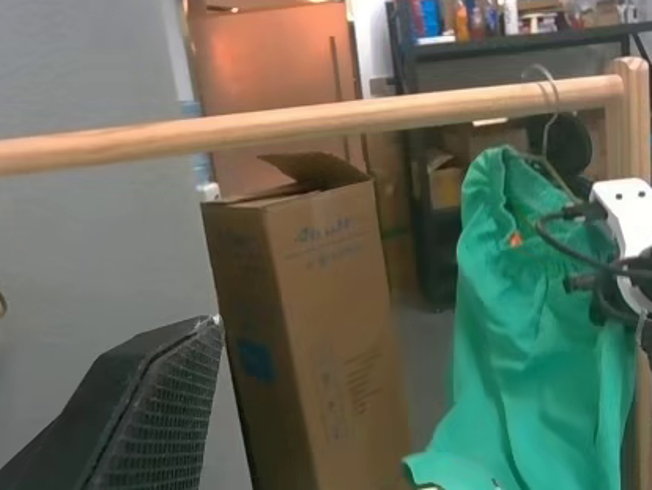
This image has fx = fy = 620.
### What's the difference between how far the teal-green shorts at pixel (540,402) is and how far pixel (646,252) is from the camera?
8.9 centimetres.

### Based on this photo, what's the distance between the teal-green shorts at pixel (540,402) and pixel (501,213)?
My estimate is 14.3 centimetres.

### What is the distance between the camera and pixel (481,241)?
I'd say 45.5 centimetres.

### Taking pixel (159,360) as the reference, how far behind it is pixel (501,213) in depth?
It's 36.8 centimetres deeper.

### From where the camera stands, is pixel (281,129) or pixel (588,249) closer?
That would be pixel (588,249).

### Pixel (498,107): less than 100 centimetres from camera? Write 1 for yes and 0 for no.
1

